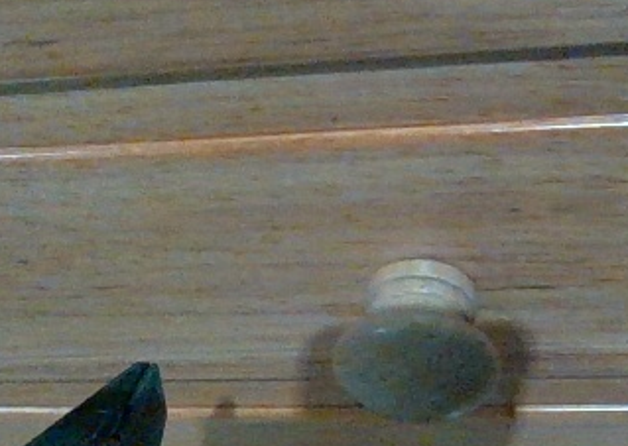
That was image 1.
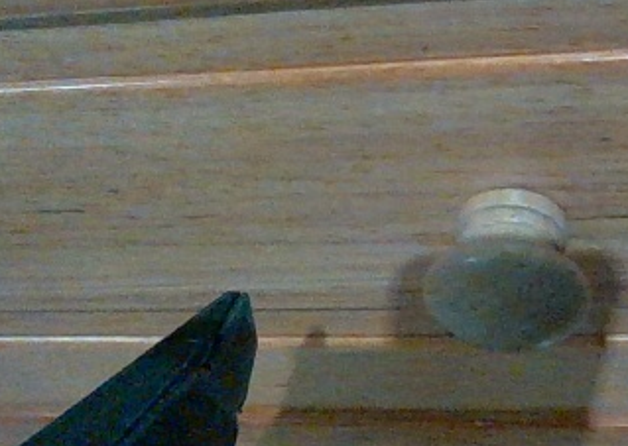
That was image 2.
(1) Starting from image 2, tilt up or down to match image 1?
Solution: up
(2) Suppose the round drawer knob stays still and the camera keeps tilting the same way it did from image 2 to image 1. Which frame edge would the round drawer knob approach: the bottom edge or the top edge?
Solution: the bottom edge
